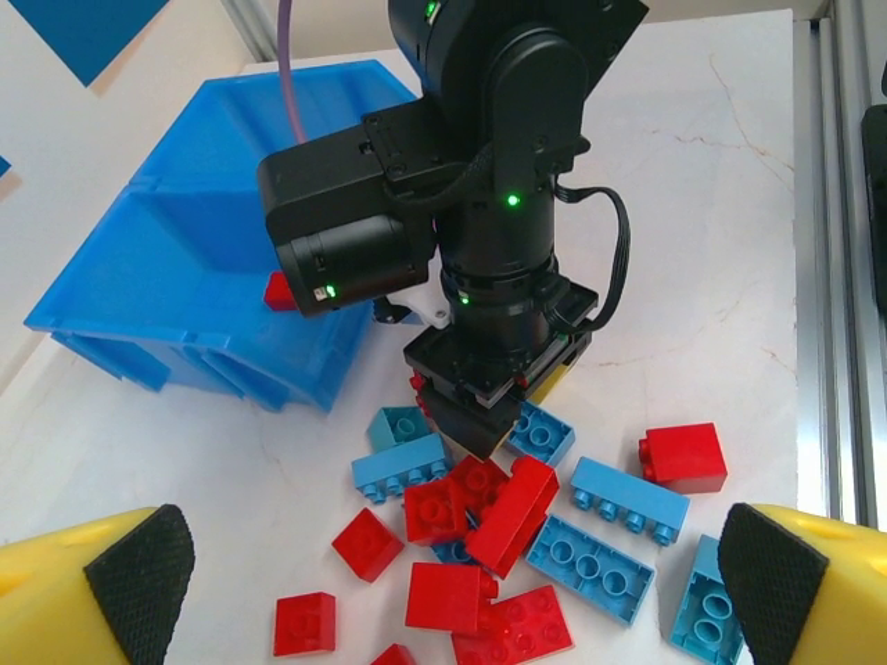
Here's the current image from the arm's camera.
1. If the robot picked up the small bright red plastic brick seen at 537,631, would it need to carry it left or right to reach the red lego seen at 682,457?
right
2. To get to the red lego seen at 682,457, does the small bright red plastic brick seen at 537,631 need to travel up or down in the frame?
up
